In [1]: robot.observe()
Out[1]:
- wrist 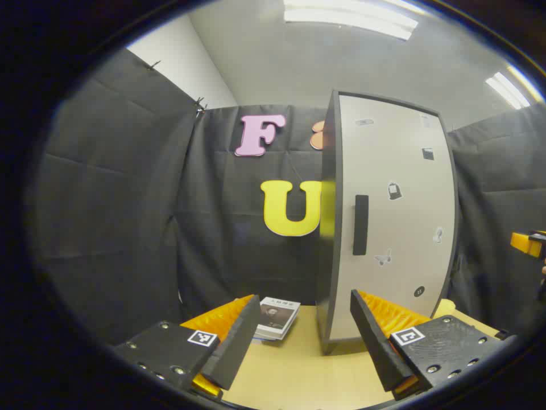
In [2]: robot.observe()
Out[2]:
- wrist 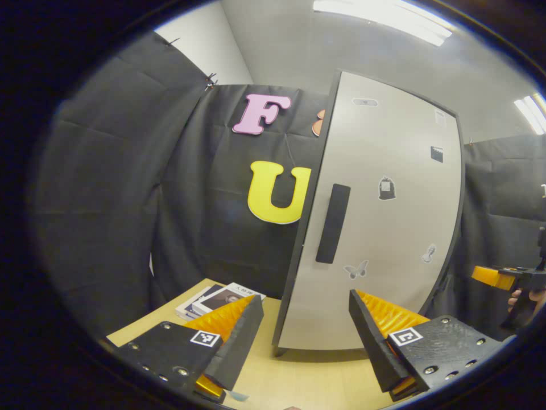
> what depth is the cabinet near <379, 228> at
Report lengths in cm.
The cabinet near <379, 228> is at a depth of 31cm.
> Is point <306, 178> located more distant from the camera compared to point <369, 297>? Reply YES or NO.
YES
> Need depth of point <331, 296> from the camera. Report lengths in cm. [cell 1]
Point <331, 296> appears at a camera distance of 38cm.
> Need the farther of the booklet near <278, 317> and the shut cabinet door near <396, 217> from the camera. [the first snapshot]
Given the booklet near <278, 317> and the shut cabinet door near <396, 217>, the farther one from the lens is the booklet.
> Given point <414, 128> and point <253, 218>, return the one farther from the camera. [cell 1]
Between point <253, 218> and point <414, 128>, the one that lies farther from the camera is point <253, 218>.
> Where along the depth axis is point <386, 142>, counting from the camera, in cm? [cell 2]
Looking through the camera, point <386, 142> is about 31cm away.
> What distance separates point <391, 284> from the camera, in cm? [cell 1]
Point <391, 284> lies at roughly 36cm from the camera.
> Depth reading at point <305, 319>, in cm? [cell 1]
The z-distance from the camera to point <305, 319> is 69cm.
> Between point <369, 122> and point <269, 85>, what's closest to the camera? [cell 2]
Comparing point <369, 122> with point <269, 85>, the nearer to the camera is point <369, 122>.
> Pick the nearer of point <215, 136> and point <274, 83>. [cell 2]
Of point <215, 136> and point <274, 83>, the camera is closer to point <215, 136>.
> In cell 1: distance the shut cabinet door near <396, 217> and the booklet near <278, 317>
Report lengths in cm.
In the real scene, the shut cabinet door near <396, 217> and the booklet near <278, 317> are separated by 59cm, point to point.
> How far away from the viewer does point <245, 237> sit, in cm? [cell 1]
The depth at point <245, 237> is 95cm.
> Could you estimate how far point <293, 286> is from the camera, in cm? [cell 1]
Along the camera's viewing axis, point <293, 286> is 89cm out.
